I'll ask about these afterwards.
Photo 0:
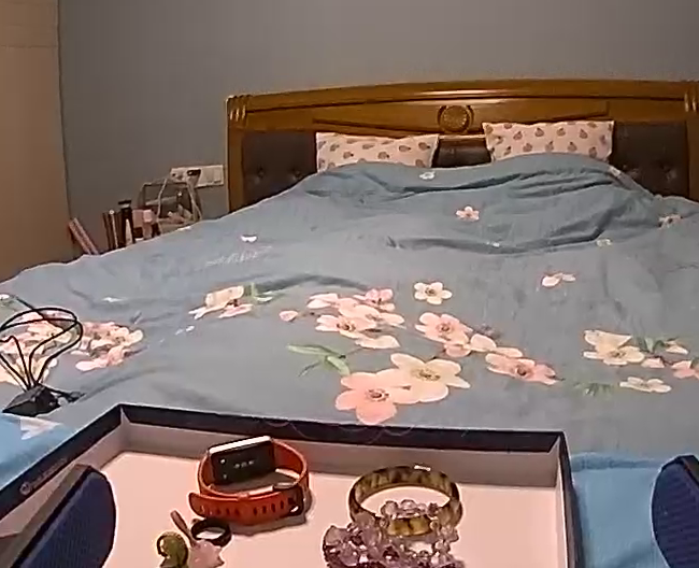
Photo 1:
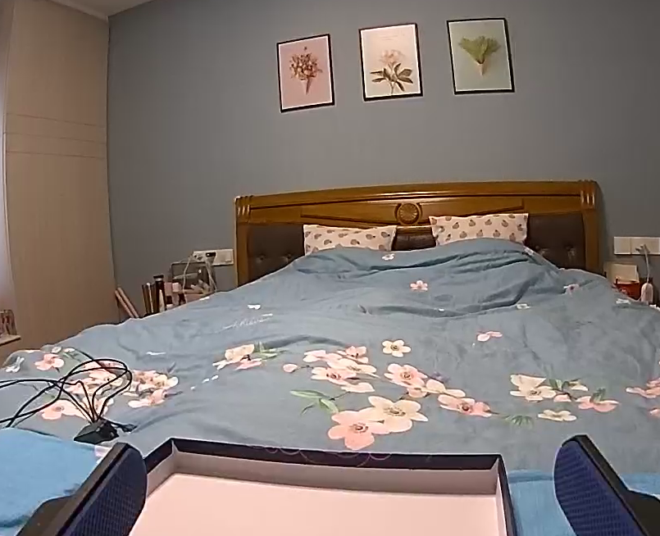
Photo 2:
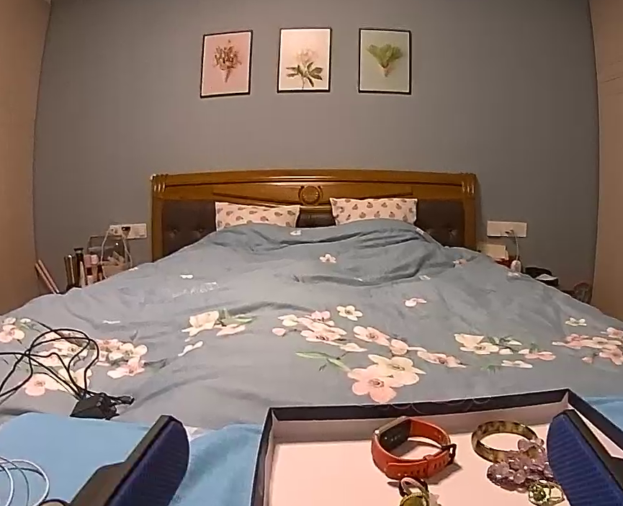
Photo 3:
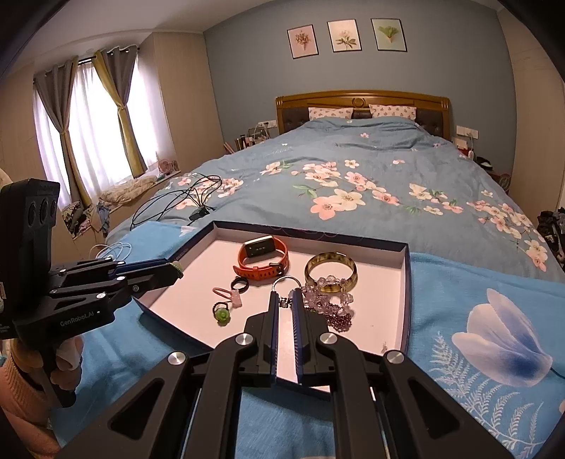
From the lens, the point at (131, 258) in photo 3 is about 35.3 cm away.
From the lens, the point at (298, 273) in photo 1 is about 211.5 cm away.
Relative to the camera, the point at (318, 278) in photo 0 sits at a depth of 104.5 cm.
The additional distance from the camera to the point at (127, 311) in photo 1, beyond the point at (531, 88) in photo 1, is 71.2 cm.
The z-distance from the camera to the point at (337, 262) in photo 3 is 26.8 cm.
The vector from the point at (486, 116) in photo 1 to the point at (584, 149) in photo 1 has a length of 50.5 cm.
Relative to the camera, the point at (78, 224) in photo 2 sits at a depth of 253.3 cm.
